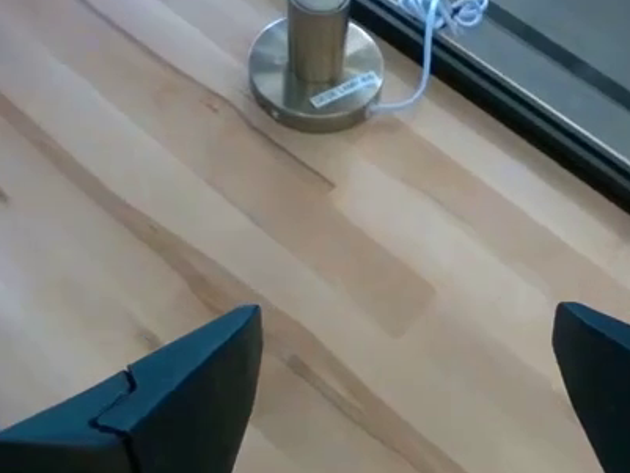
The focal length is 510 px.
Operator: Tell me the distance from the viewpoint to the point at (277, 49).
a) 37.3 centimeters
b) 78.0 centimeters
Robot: a) 37.3 centimeters
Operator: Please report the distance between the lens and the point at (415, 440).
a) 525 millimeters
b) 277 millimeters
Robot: b) 277 millimeters
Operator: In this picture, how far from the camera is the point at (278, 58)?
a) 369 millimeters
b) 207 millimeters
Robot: a) 369 millimeters
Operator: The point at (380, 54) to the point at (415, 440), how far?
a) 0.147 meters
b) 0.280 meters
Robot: b) 0.280 meters
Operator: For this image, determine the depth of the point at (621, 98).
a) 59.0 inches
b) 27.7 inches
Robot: a) 59.0 inches
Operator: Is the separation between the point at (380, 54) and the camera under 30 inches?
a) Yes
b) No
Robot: a) Yes
